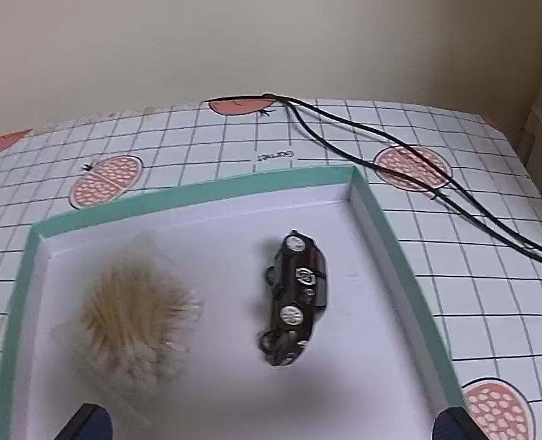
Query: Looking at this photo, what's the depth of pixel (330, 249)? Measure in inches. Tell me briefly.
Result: The distance from the camera to pixel (330, 249) is 9.7 in.
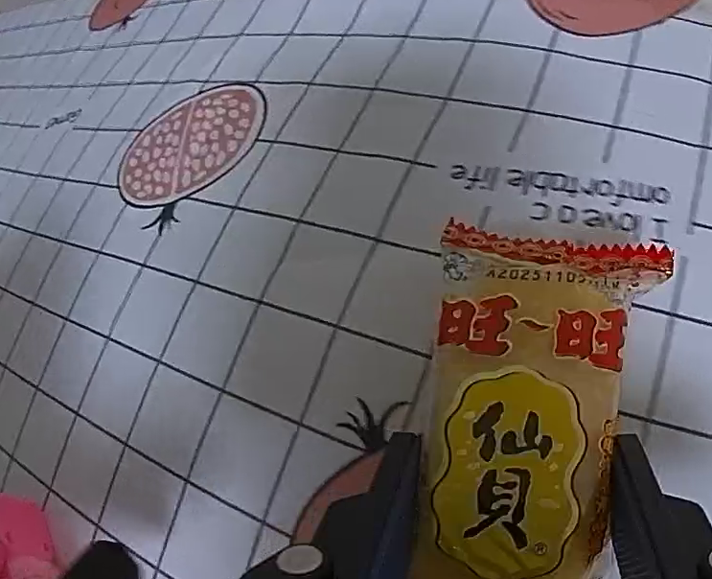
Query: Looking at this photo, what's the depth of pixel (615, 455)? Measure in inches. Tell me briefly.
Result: The distance from the camera to pixel (615, 455) is 3.9 in.
